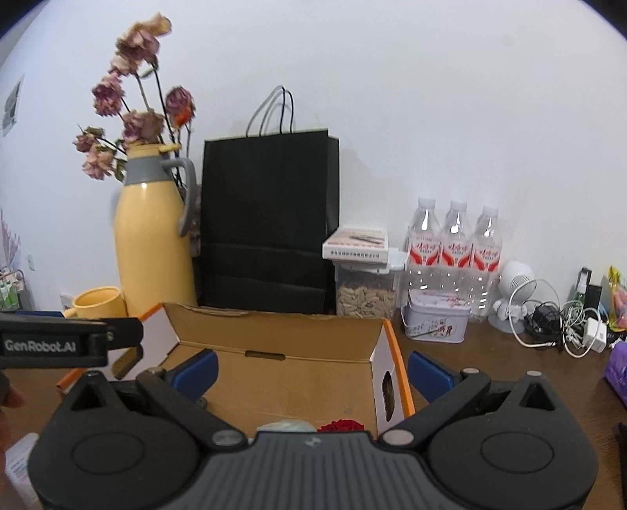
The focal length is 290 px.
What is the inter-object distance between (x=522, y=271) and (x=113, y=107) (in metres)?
0.873

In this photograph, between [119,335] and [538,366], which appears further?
[538,366]

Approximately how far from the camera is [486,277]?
46.5cm

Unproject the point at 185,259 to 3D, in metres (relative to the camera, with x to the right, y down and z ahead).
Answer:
(-0.214, -0.039, 0.454)

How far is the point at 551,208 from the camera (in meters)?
0.431

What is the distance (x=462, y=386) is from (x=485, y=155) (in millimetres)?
537

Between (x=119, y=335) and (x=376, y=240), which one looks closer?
(x=119, y=335)

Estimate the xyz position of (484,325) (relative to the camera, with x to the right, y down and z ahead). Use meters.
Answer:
(0.329, 0.082, 0.489)

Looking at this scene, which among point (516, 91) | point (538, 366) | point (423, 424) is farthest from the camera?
point (516, 91)

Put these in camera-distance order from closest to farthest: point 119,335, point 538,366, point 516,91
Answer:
point 119,335, point 538,366, point 516,91

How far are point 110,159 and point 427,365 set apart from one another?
24.10 inches

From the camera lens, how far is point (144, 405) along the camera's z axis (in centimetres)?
7.4

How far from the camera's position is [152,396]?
0.225 feet

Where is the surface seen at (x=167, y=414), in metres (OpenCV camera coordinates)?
(-0.038, 0.034, 0.063)

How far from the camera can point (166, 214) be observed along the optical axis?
0.403 metres

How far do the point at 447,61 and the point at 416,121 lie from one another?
0.512ft

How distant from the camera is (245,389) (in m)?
0.330

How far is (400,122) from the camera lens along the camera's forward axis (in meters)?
0.470

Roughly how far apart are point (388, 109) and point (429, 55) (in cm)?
15.7

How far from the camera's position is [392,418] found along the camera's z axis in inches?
9.34

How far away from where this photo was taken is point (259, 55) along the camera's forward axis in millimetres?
480

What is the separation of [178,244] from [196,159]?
0.280 m

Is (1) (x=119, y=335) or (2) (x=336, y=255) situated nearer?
(1) (x=119, y=335)
